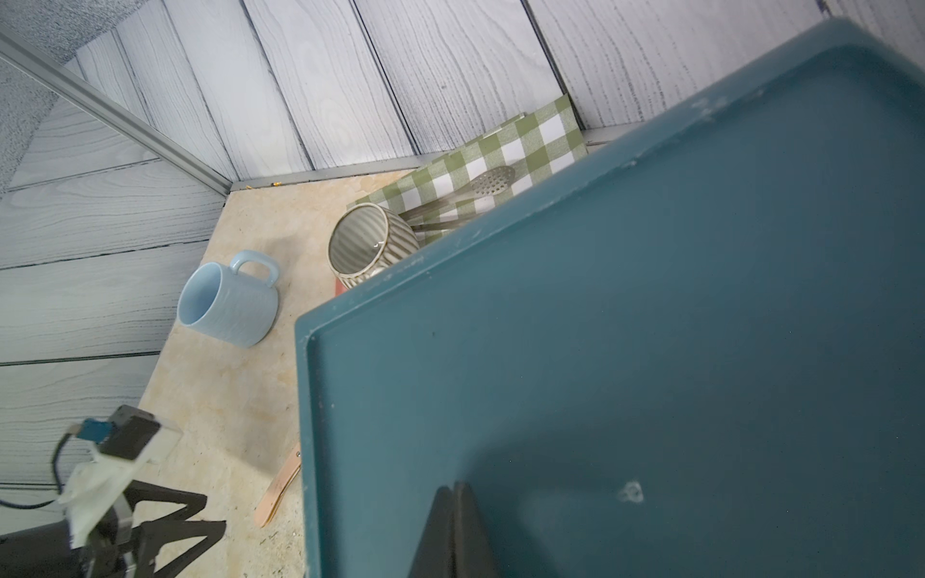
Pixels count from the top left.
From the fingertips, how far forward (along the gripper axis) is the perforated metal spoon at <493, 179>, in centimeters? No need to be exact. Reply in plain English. Estimated 36cm.
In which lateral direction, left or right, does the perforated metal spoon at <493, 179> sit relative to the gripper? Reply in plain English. right
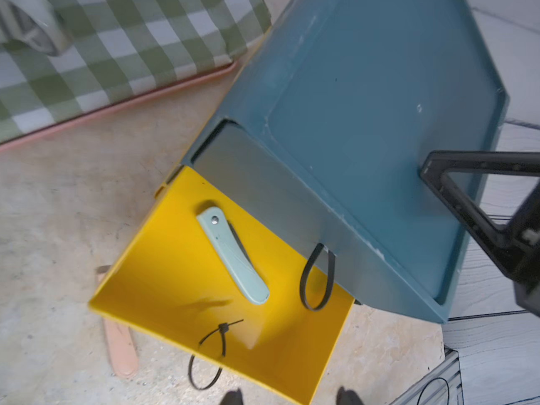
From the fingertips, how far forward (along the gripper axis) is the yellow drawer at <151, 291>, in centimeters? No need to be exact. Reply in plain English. Estimated 12cm.
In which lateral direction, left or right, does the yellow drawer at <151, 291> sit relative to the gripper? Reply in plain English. left
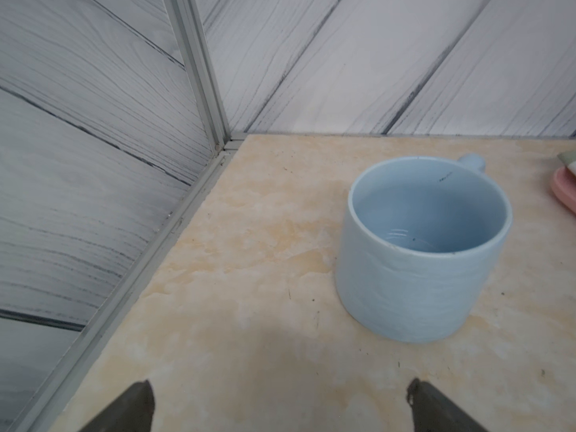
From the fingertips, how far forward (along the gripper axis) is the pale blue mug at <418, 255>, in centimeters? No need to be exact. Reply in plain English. Estimated 6cm.
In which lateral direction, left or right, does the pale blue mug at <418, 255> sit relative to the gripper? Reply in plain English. right
